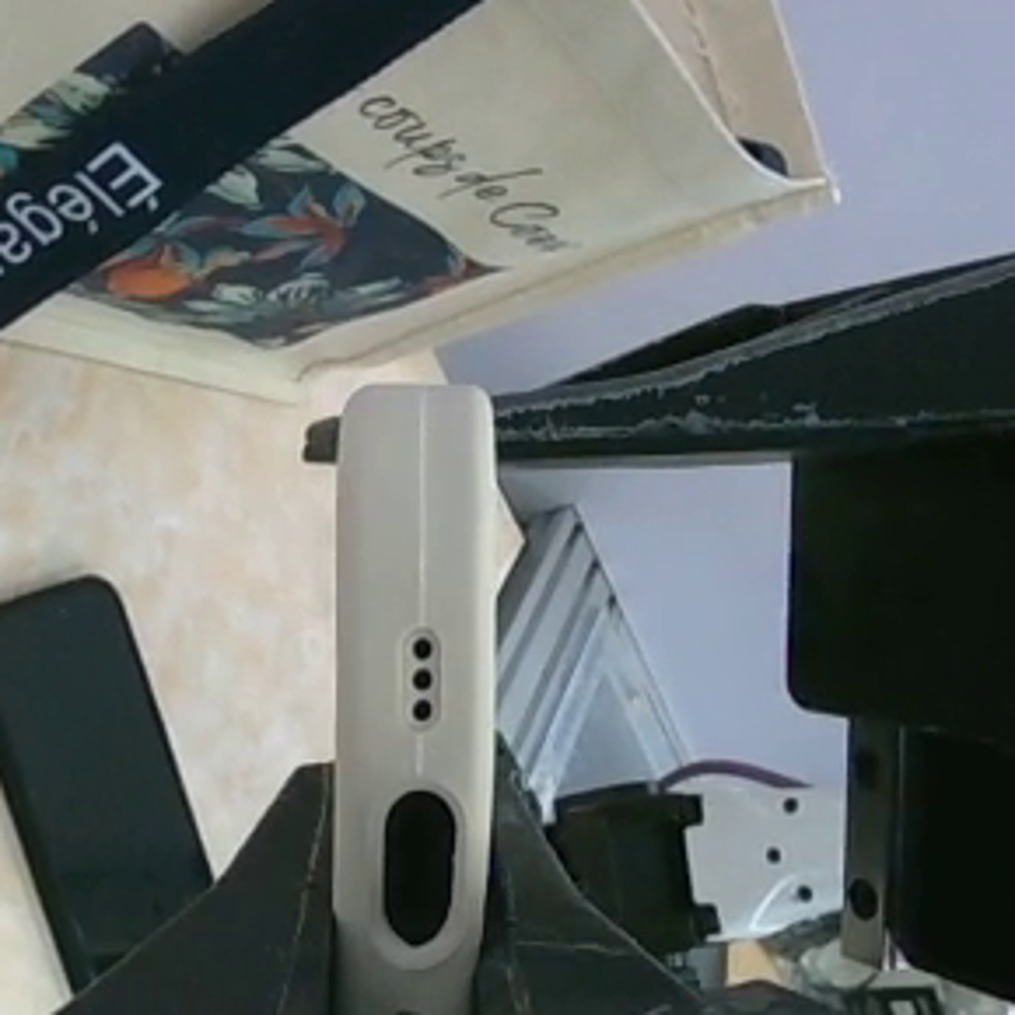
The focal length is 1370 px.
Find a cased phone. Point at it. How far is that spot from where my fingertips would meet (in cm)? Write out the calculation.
Where the fingertips would meet: at (404, 815), depth ≈ 14.9 cm
Cased phone: at (414, 796), depth ≈ 10.1 cm
Forward = object depth - fingertip depth = 10.1 - 14.9 = -4.8 cm
Right of the fingertips ≈ 0.0 cm
Down from the fingertips ≈ -0.8 cm
Total distance = √(forward² + right² + down²) = √((-4.8)² + 0.0² + (-0.8)²) = 4.9 cm
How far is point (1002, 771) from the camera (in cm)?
19.4
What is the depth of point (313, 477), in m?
0.663
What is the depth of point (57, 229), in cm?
40.6
